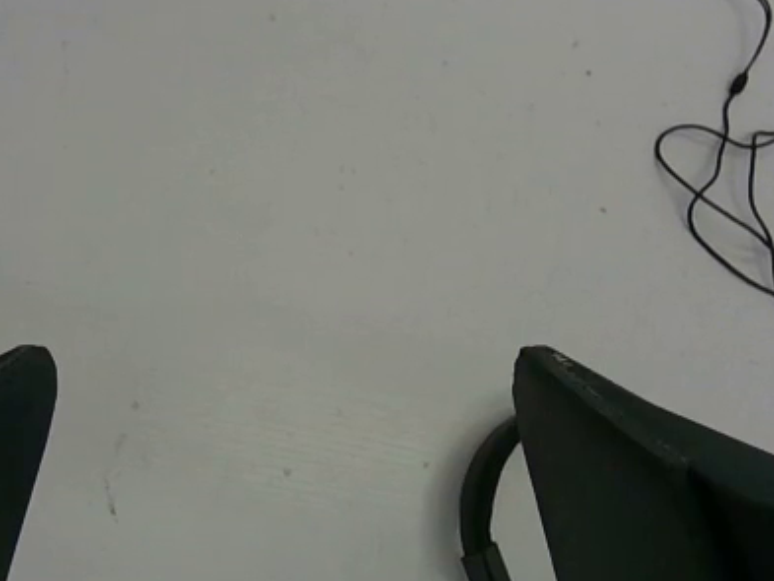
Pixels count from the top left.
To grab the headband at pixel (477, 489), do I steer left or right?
I'd say right.
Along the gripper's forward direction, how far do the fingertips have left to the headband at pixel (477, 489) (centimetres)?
10 cm.
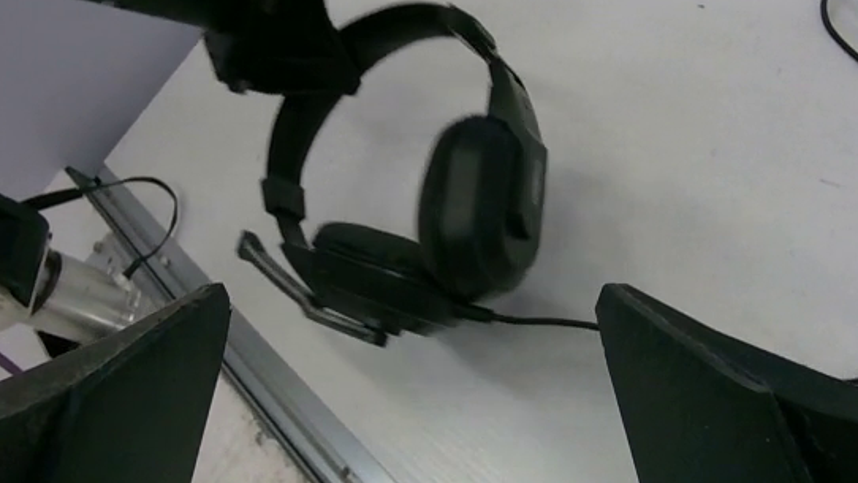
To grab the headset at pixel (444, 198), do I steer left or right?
I'd say right.
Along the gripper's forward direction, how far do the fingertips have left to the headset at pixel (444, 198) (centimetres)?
11 cm.
